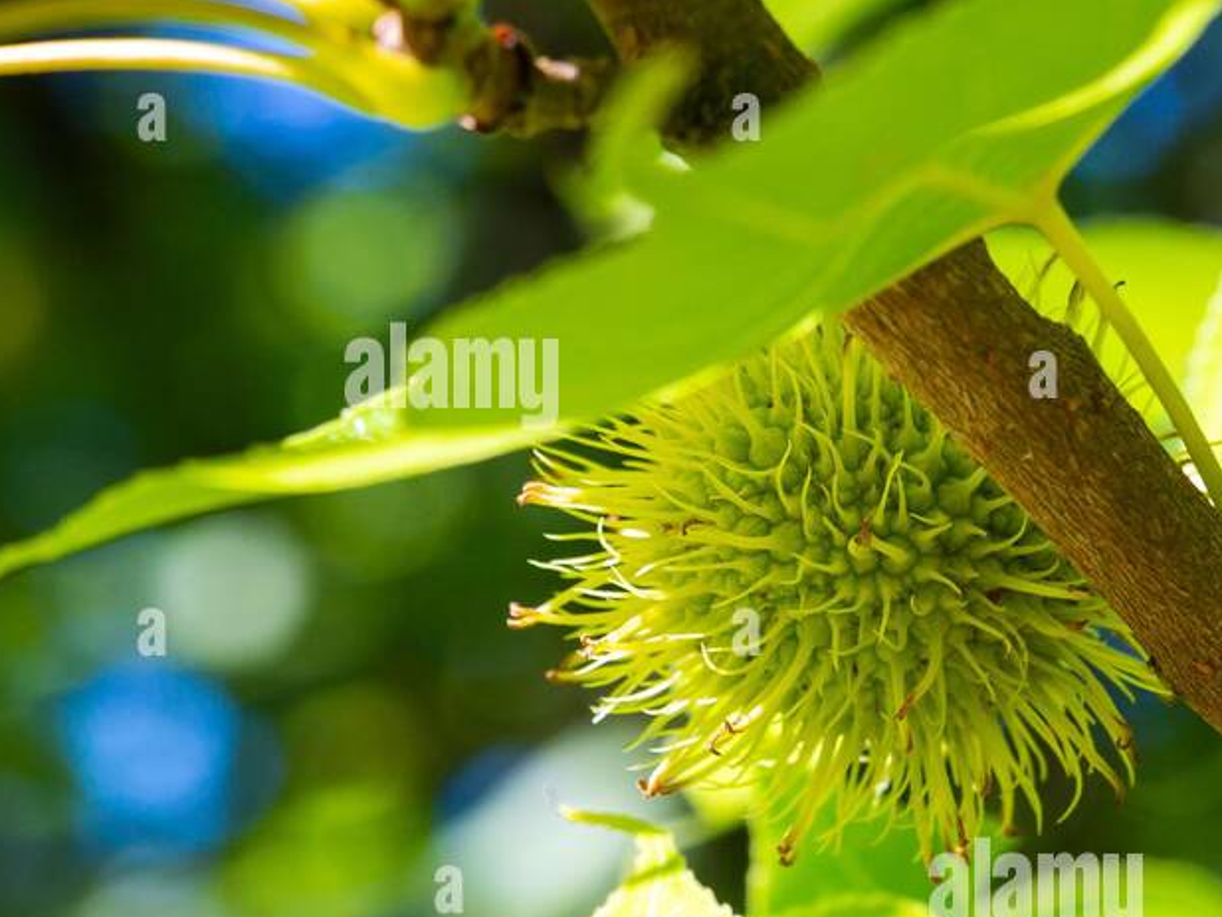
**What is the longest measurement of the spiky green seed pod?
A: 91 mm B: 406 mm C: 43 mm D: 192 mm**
C

